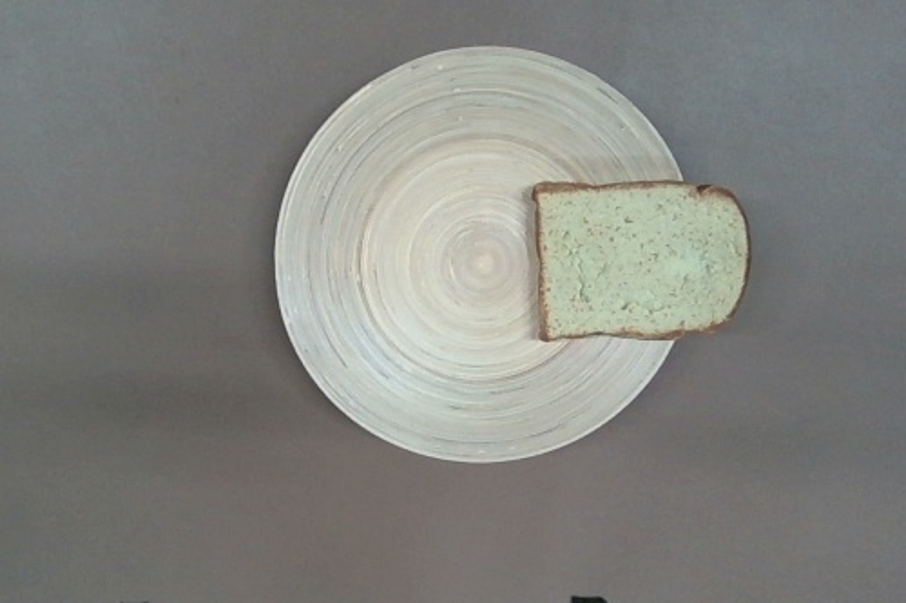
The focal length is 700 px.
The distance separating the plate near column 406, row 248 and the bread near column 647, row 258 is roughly eighteen centimetres.
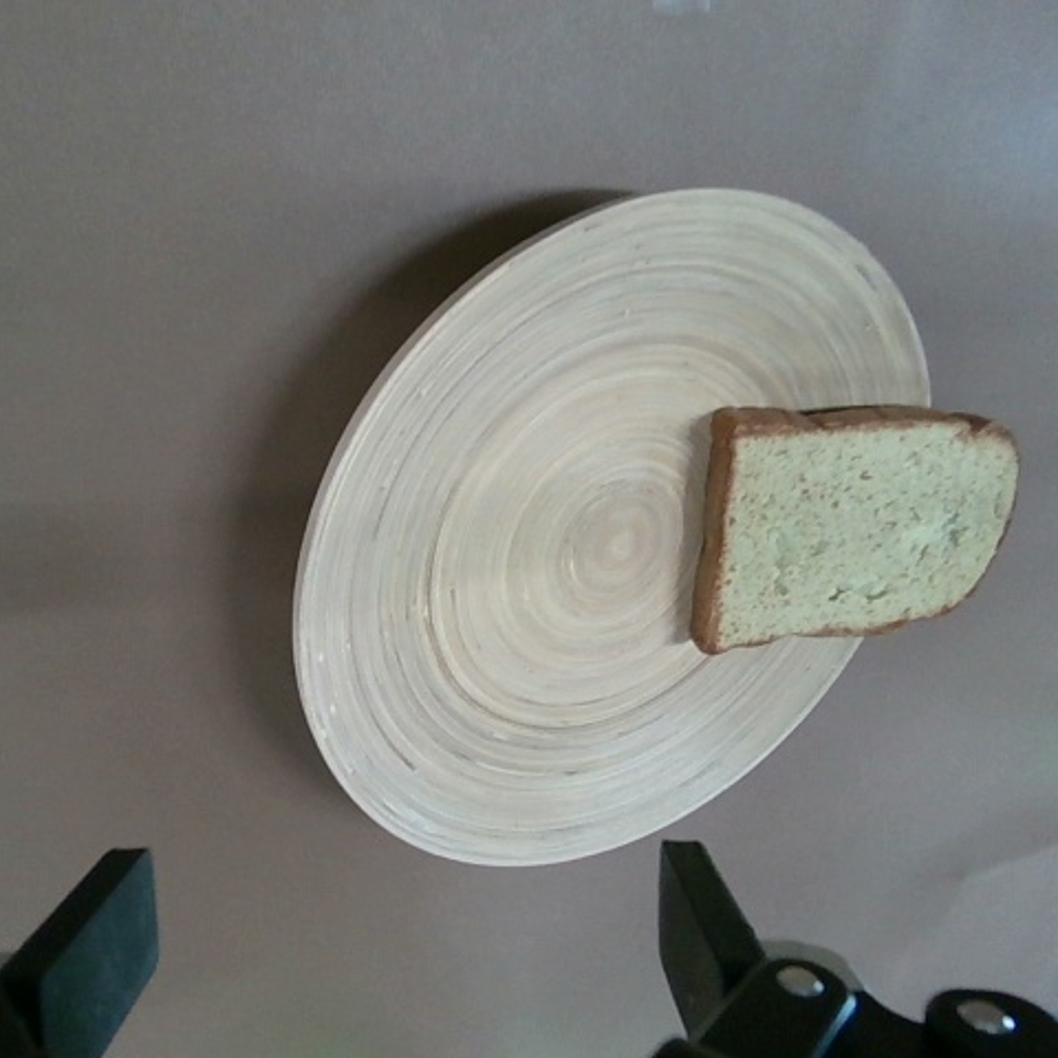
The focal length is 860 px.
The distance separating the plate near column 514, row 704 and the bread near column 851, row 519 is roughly seventeen centimetres.
